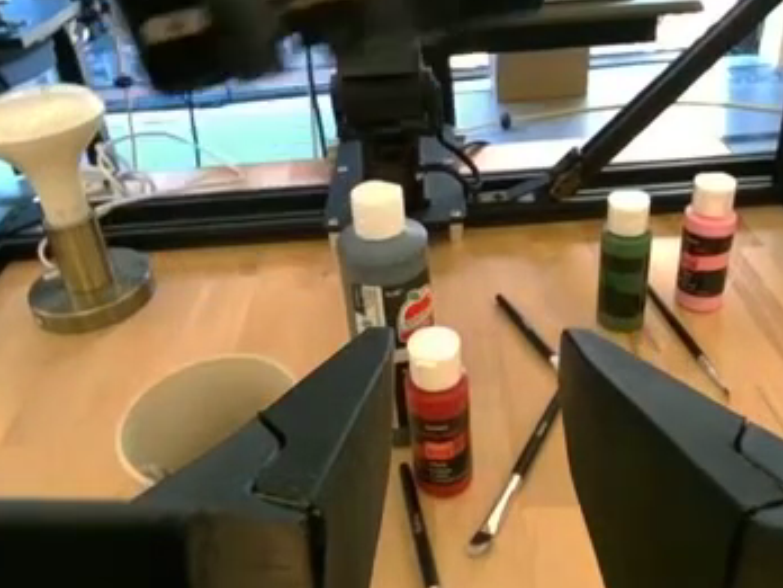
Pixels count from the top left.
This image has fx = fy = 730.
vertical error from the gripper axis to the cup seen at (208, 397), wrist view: 5.7 inches down
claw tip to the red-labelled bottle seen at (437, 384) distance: 10.4 inches
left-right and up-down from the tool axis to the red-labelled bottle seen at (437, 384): 0.2 inches to the right / 5.6 inches down
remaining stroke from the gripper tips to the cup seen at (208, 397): 8.4 inches
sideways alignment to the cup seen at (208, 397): 4.3 inches to the left
